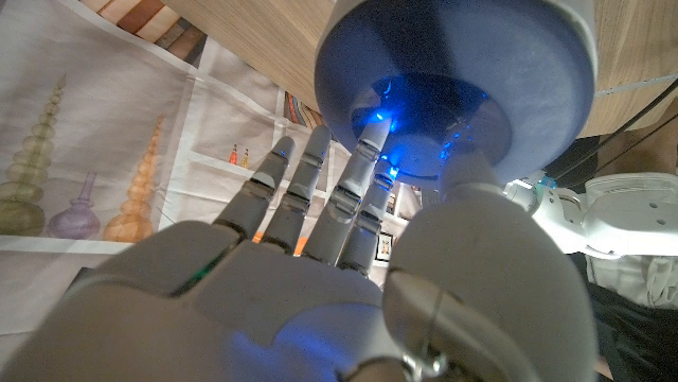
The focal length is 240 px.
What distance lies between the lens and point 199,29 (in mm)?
462

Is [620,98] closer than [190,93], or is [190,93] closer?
[190,93]

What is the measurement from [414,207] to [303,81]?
640 millimetres

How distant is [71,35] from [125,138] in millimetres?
140

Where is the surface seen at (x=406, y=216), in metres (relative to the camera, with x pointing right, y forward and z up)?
(0.250, 0.936, -0.064)

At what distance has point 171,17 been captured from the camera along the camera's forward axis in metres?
0.435

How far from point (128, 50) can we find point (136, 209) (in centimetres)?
23.9

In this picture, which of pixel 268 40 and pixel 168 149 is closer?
pixel 168 149

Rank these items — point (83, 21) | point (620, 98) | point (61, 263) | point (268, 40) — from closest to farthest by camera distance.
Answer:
point (61, 263) < point (83, 21) < point (268, 40) < point (620, 98)

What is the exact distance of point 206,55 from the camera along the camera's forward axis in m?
0.473

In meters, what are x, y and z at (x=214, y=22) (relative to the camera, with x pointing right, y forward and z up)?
(-0.241, 0.445, 0.306)

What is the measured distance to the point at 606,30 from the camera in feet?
1.242

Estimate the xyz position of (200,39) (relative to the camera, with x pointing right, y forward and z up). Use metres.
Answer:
(-0.281, 0.468, 0.291)

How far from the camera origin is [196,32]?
0.463 metres

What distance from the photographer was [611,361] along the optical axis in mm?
817

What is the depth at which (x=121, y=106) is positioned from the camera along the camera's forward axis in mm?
374

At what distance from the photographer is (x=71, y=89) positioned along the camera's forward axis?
1.106ft

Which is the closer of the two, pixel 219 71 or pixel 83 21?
pixel 83 21

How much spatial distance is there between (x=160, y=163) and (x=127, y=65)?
0.493ft

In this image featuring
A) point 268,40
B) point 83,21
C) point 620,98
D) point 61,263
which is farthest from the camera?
point 620,98

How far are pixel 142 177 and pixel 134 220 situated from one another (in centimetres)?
6.4

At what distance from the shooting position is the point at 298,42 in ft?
1.533

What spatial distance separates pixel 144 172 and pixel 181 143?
0.243 feet
